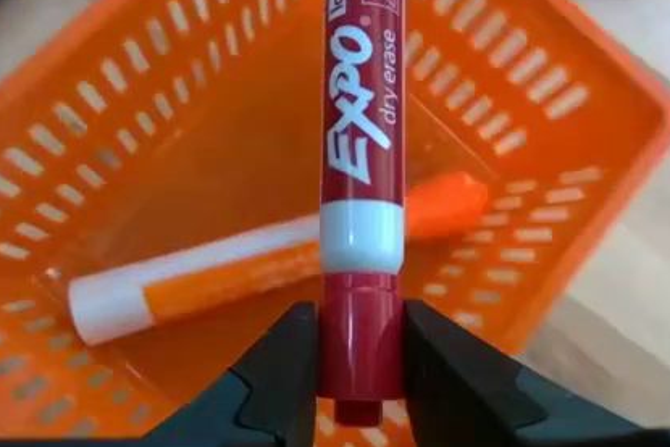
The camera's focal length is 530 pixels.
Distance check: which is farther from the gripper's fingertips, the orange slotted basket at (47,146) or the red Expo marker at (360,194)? orange slotted basket
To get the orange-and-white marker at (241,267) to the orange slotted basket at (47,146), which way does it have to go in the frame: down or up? up
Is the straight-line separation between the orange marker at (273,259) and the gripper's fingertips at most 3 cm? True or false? False
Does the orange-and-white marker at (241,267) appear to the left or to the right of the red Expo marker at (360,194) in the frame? left
